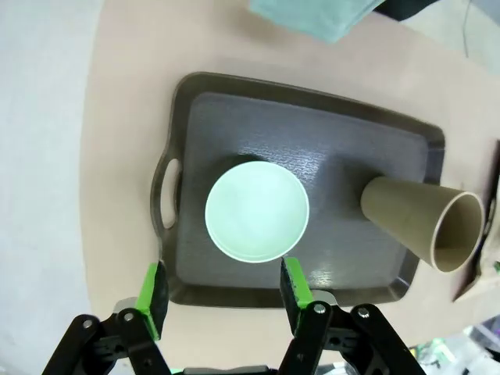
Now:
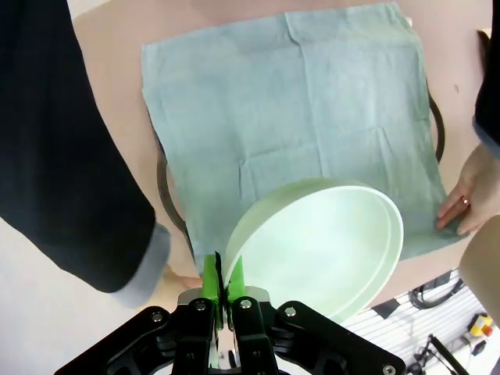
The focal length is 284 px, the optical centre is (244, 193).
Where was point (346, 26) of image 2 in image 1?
[389, 94]
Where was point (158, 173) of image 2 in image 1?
[156, 167]
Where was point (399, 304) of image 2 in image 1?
[334, 368]
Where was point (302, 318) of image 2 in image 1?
on the gripper
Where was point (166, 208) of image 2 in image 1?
[152, 207]
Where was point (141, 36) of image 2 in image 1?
[194, 20]
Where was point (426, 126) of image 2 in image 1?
hidden
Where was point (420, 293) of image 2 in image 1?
hidden
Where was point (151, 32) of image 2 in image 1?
[205, 20]
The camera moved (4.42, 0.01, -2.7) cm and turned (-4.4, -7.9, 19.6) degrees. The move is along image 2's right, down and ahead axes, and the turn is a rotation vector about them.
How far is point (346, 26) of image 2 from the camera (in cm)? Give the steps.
In image 1: (389, 94)
Lens distortion: too large to triangulate
Estimated depth ~ 33.8 cm
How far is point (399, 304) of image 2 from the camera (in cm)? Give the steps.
In image 1: (334, 368)
Lens distortion: too large to triangulate
Estimated depth ~ 64.3 cm
